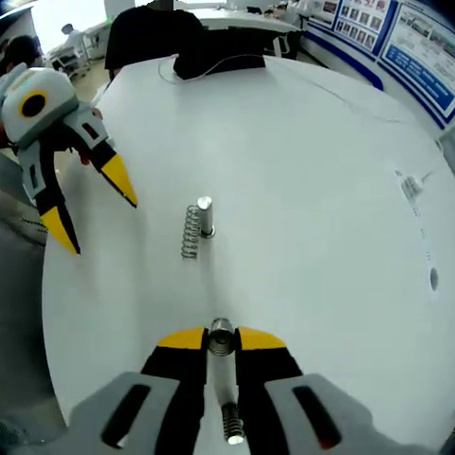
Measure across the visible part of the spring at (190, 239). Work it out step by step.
True span: about 5.7 cm
Edge pixels: (188, 258), (194, 205)
Apparent span = sqrt((194 - 188)^2 + (258 - 205)^2) = 53 px
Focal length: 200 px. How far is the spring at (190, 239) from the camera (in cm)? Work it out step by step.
Distance = focal length * true span / apparent span = 200 * 5.7 / 53 = 21.5 cm
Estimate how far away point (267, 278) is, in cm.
18.9
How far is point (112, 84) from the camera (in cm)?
33.8
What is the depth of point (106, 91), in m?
0.325
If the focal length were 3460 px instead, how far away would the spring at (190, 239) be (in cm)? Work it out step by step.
Distance = focal length * true span / apparent span = 3460 * 5.7 / 53 = 372.1 cm
